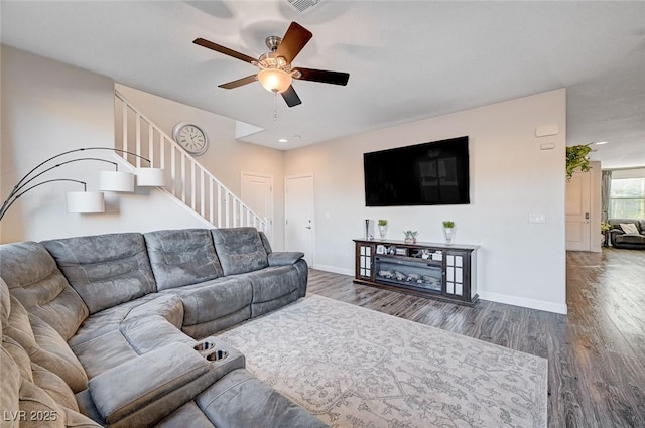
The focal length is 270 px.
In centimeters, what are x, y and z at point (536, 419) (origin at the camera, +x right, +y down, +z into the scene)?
(124, 119, 157)

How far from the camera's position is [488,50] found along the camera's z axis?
2418 mm

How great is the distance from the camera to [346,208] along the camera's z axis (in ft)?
17.2

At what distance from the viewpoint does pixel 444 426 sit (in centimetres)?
153

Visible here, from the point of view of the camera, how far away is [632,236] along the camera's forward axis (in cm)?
777

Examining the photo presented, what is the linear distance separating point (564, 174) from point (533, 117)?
31.1 inches

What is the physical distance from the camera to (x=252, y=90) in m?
3.24

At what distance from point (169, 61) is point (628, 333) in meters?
5.19

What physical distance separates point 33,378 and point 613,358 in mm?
3617

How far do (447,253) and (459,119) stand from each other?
1.93 metres

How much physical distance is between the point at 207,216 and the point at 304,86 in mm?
2945

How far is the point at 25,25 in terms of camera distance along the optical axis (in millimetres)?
2154

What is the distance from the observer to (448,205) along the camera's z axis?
4.04 meters

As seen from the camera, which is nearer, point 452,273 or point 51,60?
point 51,60

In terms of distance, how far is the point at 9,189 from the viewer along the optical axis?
7.98 ft

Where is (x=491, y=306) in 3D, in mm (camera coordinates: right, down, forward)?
(2127, 1168, 3424)

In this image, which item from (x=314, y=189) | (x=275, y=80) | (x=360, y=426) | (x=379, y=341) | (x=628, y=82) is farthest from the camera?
(x=314, y=189)

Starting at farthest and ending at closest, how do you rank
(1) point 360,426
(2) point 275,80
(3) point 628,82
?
(3) point 628,82
(2) point 275,80
(1) point 360,426

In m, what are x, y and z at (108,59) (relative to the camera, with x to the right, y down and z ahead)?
(-2.08, -1.50, 2.64)

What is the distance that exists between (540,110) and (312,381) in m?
3.91

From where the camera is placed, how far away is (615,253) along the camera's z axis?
282 inches

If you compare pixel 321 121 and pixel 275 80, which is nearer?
pixel 275 80

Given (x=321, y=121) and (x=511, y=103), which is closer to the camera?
(x=511, y=103)
